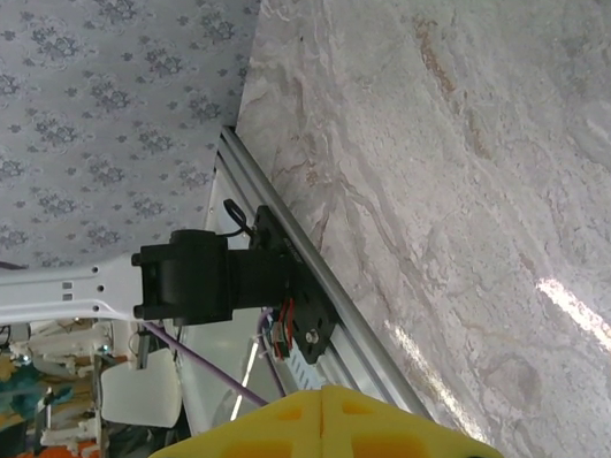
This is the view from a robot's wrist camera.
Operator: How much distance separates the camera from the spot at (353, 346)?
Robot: approximately 38 cm
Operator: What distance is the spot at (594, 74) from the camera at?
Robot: approximately 20 cm
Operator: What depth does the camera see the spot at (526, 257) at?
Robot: approximately 24 cm
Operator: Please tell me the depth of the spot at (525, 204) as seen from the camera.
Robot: approximately 24 cm
